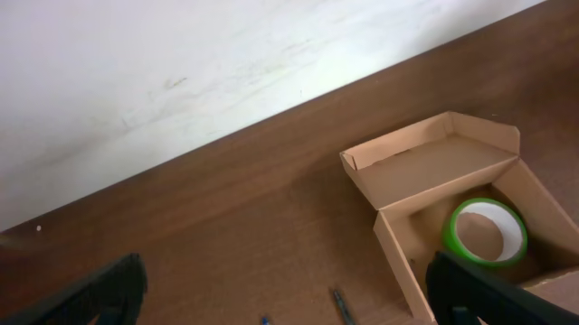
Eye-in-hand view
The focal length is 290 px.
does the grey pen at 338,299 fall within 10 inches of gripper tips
no
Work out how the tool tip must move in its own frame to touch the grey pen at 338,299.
right 2.8 inches, then down 11.7 inches, then forward 9.0 inches
